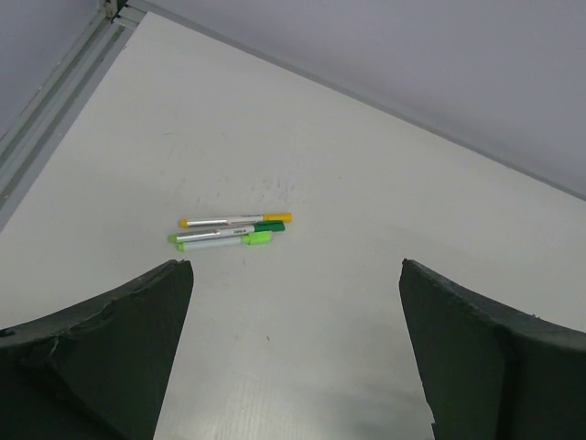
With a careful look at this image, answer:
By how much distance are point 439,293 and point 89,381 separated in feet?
0.308

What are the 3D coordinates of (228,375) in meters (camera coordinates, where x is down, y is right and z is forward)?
(0.157, -0.067, 0.370)

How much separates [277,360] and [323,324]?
0.070 meters

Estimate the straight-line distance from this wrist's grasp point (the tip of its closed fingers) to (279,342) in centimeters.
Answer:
27.8

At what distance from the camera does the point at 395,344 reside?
1.477ft

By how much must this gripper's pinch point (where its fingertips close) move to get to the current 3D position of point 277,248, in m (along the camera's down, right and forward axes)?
(0.013, -0.020, 0.301)

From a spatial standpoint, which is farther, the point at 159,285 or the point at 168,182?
the point at 168,182

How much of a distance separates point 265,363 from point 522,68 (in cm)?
57.8

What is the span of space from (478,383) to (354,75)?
2.015 feet

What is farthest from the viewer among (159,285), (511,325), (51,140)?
(51,140)

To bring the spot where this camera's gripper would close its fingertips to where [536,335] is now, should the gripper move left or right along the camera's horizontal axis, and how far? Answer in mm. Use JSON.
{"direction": "right", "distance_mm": 49}

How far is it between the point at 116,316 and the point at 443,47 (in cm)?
61.3

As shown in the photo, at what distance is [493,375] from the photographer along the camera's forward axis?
0.252ft

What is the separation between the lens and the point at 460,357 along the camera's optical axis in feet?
0.305

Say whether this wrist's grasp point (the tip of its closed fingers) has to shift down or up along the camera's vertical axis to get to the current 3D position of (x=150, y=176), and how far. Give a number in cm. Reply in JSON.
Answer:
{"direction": "up", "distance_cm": 7.5}

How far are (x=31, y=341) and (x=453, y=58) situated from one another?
0.647 metres

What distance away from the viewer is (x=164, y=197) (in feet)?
1.405

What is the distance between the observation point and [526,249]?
2.008ft

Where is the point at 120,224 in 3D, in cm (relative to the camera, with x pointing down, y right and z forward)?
(0.1, -19.3, 39.8)

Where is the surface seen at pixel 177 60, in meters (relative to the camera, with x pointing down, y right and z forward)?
(-0.240, -0.172, 0.527)

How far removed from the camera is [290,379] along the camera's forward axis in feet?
1.276

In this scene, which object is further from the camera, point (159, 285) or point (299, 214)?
point (299, 214)

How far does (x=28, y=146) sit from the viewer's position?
40.7cm

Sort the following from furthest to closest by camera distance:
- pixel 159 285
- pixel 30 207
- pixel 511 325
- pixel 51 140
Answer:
pixel 51 140
pixel 30 207
pixel 159 285
pixel 511 325

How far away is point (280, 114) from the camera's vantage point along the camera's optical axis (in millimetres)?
550

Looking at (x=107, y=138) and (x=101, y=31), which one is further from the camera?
(x=101, y=31)

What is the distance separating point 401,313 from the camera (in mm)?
473
